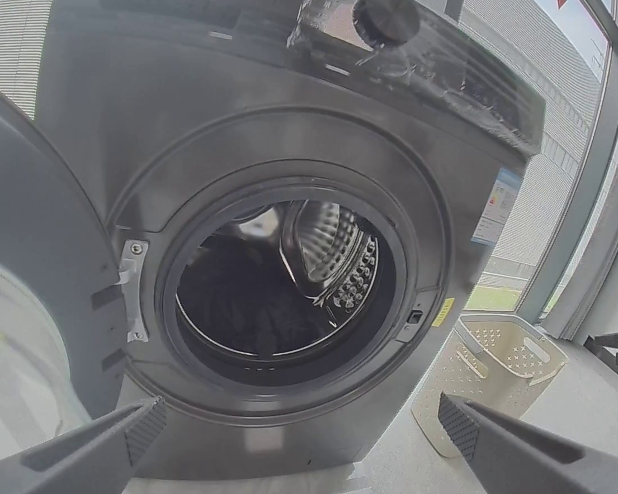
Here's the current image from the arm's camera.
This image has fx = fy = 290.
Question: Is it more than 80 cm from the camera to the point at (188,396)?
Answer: no

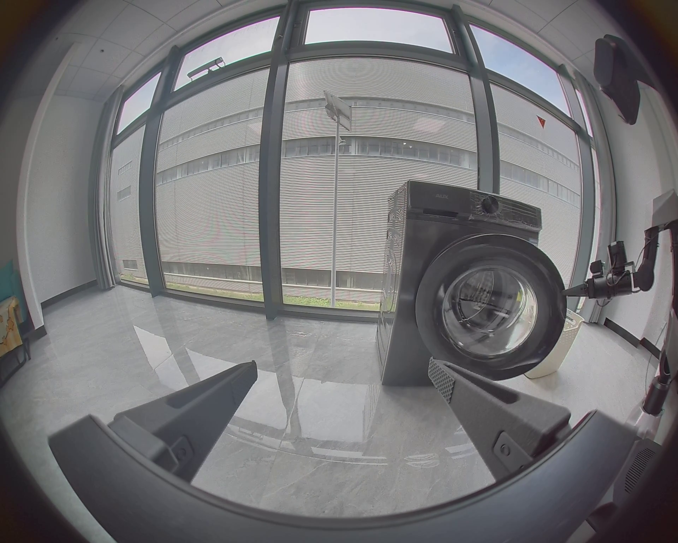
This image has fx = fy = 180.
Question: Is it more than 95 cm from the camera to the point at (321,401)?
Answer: no

